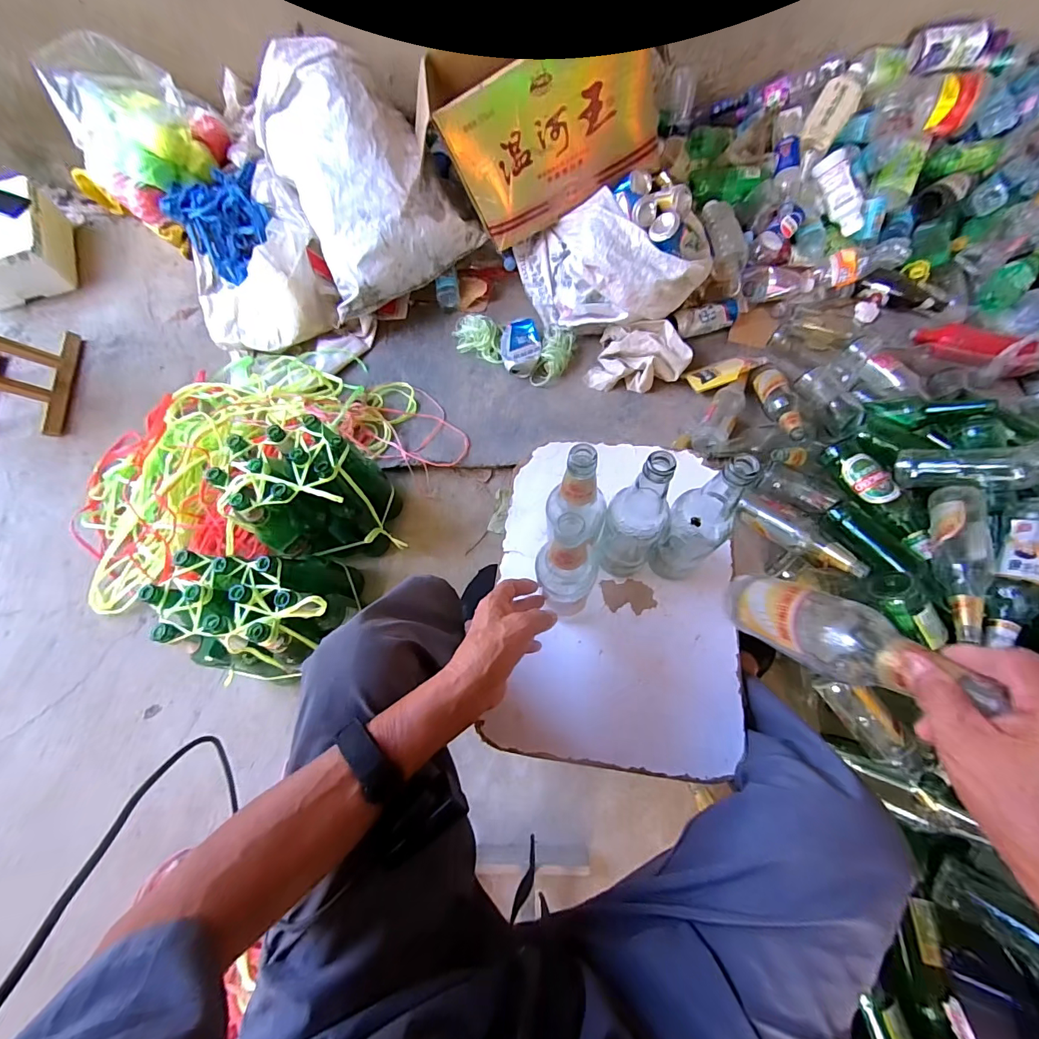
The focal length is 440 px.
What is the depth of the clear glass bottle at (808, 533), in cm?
82.2
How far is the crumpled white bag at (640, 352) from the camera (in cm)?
102.6
